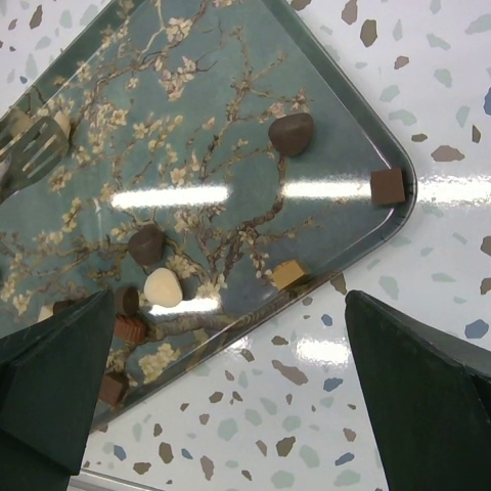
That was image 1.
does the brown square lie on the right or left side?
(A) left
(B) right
B
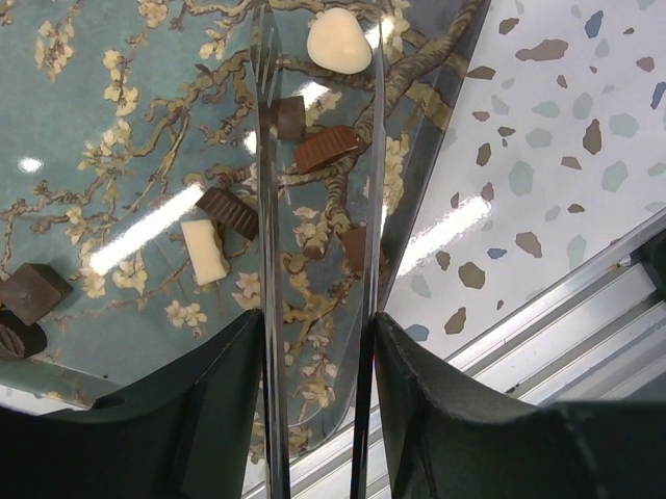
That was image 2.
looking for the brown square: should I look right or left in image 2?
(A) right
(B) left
B
